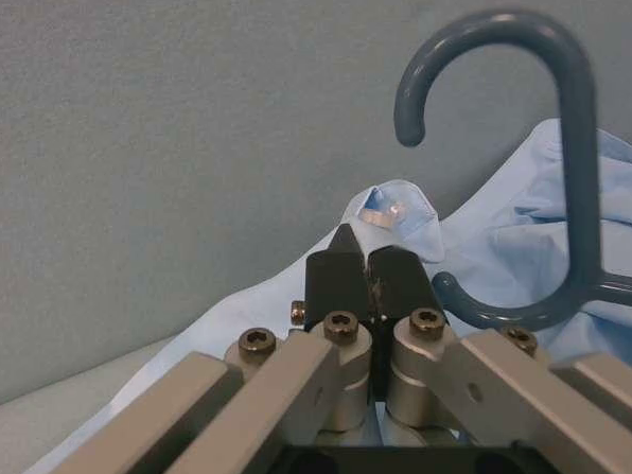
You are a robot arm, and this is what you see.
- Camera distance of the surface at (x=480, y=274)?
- About 26.9 cm.
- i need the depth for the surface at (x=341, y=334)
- About 12.4 cm.
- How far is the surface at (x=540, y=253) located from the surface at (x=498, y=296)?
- I get 3.6 cm.
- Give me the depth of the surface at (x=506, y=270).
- Roughly 26.6 cm.
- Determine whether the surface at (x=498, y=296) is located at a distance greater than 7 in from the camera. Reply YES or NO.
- YES.
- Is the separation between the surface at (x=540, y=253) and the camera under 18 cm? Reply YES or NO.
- NO.
